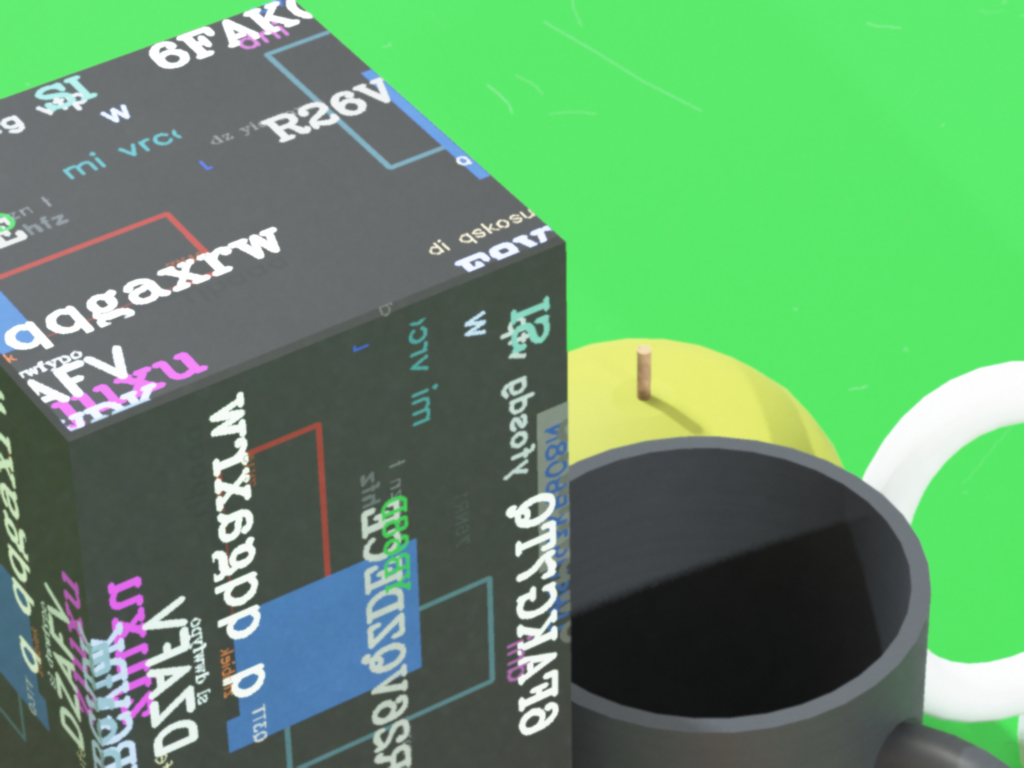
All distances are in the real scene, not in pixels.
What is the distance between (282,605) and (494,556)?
0.034 metres

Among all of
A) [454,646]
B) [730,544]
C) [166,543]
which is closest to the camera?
[166,543]

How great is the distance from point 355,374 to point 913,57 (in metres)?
0.391

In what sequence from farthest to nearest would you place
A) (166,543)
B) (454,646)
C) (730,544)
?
(730,544) > (454,646) > (166,543)

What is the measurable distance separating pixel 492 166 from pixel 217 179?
322mm

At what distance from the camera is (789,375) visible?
0.781 meters

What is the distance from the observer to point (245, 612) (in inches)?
20.14

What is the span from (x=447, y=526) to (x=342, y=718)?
3.1 cm

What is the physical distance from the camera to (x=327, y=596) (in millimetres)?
519

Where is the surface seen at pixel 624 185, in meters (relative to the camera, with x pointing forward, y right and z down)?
(0.832, 0.024, -0.042)

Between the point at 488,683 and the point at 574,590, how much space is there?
81mm

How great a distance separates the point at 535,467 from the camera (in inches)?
20.80

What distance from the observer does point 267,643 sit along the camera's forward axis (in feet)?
1.696

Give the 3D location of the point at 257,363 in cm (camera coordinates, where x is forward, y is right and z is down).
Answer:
(48.9, -3.2, -0.3)

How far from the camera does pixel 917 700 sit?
0.592 meters

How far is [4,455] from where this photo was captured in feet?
1.646

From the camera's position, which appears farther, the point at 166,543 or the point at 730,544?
the point at 730,544

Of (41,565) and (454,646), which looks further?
(454,646)

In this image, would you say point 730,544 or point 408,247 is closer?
point 408,247

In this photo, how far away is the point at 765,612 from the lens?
636mm

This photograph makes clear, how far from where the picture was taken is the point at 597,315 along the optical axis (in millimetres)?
797

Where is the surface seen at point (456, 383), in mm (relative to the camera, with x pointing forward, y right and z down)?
(511, -7, 0)
